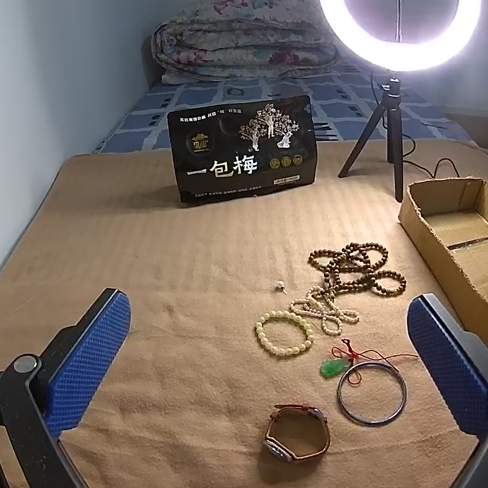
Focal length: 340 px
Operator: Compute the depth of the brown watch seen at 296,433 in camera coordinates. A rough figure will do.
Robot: roughly 25 centimeters
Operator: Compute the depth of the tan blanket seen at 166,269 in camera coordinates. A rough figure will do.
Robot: roughly 42 centimeters
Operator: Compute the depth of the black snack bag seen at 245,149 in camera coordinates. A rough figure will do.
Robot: roughly 53 centimeters
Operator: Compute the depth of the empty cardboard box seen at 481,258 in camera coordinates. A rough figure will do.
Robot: roughly 40 centimeters
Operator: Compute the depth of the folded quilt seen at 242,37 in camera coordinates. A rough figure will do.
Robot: roughly 112 centimeters
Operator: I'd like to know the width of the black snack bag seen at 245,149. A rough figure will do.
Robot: roughly 15 centimeters
